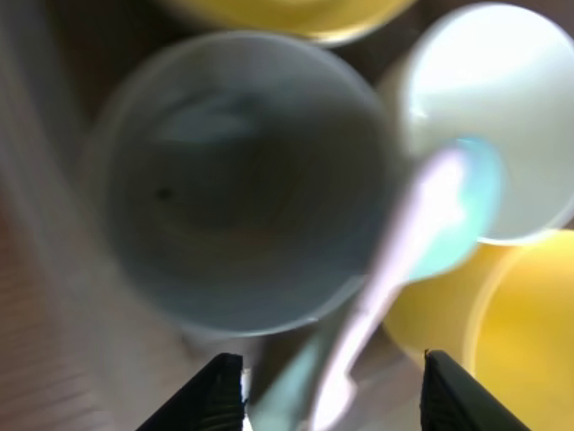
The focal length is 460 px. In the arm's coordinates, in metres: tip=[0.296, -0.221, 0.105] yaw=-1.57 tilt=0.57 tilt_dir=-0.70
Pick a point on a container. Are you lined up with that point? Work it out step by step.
Container: pixel (44, 24)
Going straight down, the gripper lands at: (282, 343)
Offset right in the picture ≈ -0.066 m
Offset up in the picture ≈ 0.100 m
Picture right, in the arm's axes = (cos(yaw), sin(yaw)) = (cos(-1.57), sin(-1.57)) = (0.001, -1.000)
Picture up, in the arm's axes = (-sin(yaw), cos(yaw)) = (1.000, 0.001)
Move = offset right × picture right + offset up × picture up = -0.066 × (0.001, -1.000) + 0.100 × (1.000, 0.001) = (0.100, 0.066) m
New position = tip + move = (0.296, -0.221) + (0.100, 0.066) = (0.396, -0.155) m
Distance to move = √(0.100² + 0.066²) = 0.120 m
Lined up (within 0.02 m)? 0.120 ≥ 0.02, so no
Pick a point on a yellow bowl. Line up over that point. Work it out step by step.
Yellow bowl: pixel (527, 312)
Going straight down, the gripper lands at: (282, 343)
Offset right in the picture ≈ 0.123 m
Offset up in the picture ≈ -0.011 m, ignoring height (the point only appears above the landing spot because of the viewpoint)
Picture right, in the arm's axes = (cos(yaw), sin(yaw)) = (cos(-1.57), sin(-1.57)) = (0.001, -1.000)
Picture up, in the arm's axes = (-sin(yaw), cos(yaw)) = (1.000, 0.001)
Move = offset right × picture right + offset up × picture up = 0.123 × (0.001, -1.000) + (-0.011) × (1.000, 0.001) = (-0.011, -0.123) m
New position = tip + move = (0.296, -0.221) + (-0.011, -0.123) = (0.285, -0.344) m
Distance to move = √((-0.011)² + (-0.123)²) = 0.123 m
Lined up before the move (within 0.02 m)? 0.123 ≥ 0.02, so no
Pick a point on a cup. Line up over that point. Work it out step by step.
Cup: pixel (240, 178)
Going straight down, the gripper lands at: (282, 343)
Offset right in the picture ≈ 0.008 m, ignoring height (the point only appears left of the landing spot because of the viewpoint)
Offset up in the picture ≈ 0.045 m
Picture right, in the arm's axes = (cos(yaw), sin(yaw)) = (cos(-1.57), sin(-1.57)) = (0.001, -1.000)
Picture up, in the arm's axes = (-sin(yaw), cos(yaw)) = (1.000, 0.001)
Move = offset right × picture right + offset up × picture up = 0.008 × (0.001, -1.000) + 0.045 × (1.000, 0.001) = (0.045, -0.008) m
New position = tip + move = (0.296, -0.221) + (0.045, -0.008) = (0.341, -0.229) m
Distance to move = √(0.045² + (-0.008)²) = 0.046 m
Lined up before the move (within 0.02 m)? 0.046 ≥ 0.02, so no
